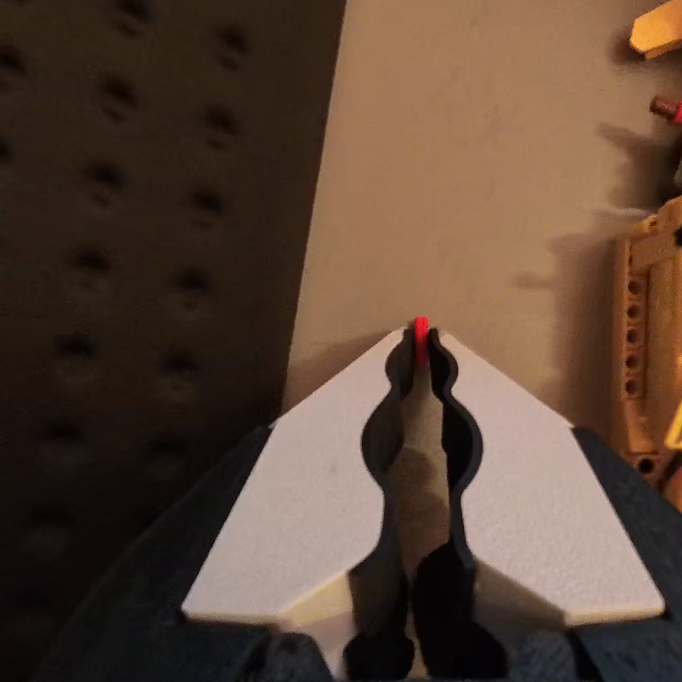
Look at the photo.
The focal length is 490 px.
(1) Please compare the surface at (x=121, y=568) and the surface at (x=573, y=382) and say which is nearer to the camera.
(a) the surface at (x=121, y=568)
(b) the surface at (x=573, y=382)
Solution: a
(2) Please compare the surface at (x=487, y=15) and the surface at (x=31, y=627) and say which is nearer to the camera.
(a) the surface at (x=487, y=15)
(b) the surface at (x=31, y=627)
Solution: b
(3) Please compare the surface at (x=310, y=253) and the surface at (x=472, y=488) and say which is nearer to the camera.
(a) the surface at (x=310, y=253)
(b) the surface at (x=472, y=488)
Solution: b
(4) Please compare the surface at (x=205, y=340) and the counter at (x=476, y=56) and say which is nearer to the camera.
(a) the counter at (x=476, y=56)
(b) the surface at (x=205, y=340)
Solution: b
